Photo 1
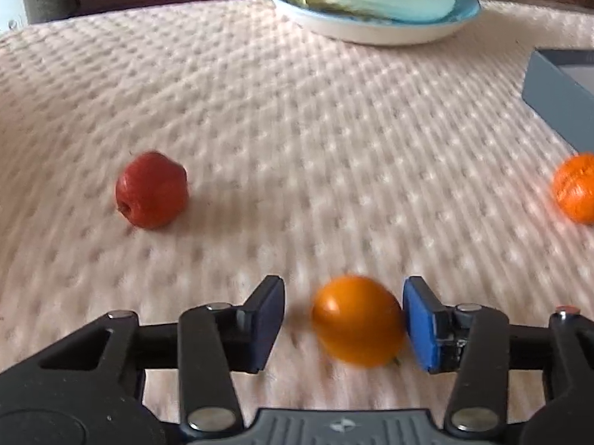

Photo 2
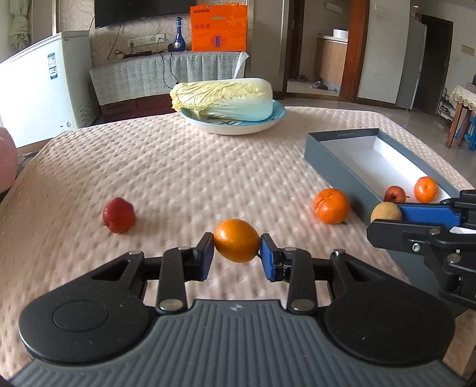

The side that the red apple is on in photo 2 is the right.
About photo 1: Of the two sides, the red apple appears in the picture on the left.
